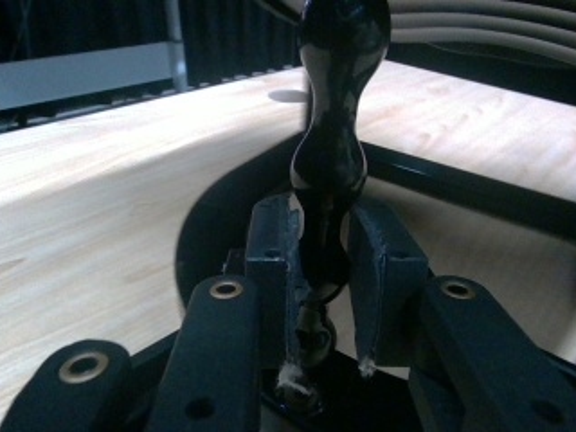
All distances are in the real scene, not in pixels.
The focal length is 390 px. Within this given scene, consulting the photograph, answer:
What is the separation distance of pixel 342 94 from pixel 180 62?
1.784 m

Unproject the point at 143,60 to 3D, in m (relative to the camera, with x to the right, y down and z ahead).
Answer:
(-0.608, -0.653, 1.616)

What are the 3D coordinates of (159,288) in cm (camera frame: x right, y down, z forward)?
(-6.6, 3.7, 19.9)

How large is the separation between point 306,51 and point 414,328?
6.2 centimetres

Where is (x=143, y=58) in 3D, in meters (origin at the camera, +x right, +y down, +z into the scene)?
(-0.607, -0.660, 1.613)

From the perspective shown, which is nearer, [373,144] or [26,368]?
[26,368]

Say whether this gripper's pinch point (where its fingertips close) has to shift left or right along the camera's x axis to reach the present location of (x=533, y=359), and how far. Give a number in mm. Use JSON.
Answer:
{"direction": "right", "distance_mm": 26}

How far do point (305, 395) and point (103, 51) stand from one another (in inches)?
67.99

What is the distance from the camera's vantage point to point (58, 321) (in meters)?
0.179

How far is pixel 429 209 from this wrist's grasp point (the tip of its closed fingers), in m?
0.183

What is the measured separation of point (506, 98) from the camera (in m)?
0.492

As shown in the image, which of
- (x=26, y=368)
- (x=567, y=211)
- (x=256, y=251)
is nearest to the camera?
(x=256, y=251)

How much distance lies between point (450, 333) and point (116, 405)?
5.1 cm

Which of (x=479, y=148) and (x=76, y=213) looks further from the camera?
(x=479, y=148)

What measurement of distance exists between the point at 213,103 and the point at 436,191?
0.261 meters

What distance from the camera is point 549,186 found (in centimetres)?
30.7

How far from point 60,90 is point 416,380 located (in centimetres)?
172.3

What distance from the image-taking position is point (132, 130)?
1.186 ft

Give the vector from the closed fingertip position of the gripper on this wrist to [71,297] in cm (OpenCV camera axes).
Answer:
(-11.7, 3.4, 7.8)

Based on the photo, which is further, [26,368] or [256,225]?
[26,368]

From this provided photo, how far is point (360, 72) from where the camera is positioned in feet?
0.276

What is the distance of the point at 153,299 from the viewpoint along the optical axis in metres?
0.192

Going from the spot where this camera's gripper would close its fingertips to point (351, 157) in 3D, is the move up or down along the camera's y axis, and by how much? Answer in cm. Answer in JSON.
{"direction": "up", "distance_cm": 2.0}

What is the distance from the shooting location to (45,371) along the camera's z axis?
56 millimetres

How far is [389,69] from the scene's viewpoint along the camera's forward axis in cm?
58.3

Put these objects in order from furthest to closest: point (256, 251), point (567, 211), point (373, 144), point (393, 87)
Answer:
point (393, 87)
point (373, 144)
point (567, 211)
point (256, 251)

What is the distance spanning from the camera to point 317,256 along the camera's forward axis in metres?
0.102
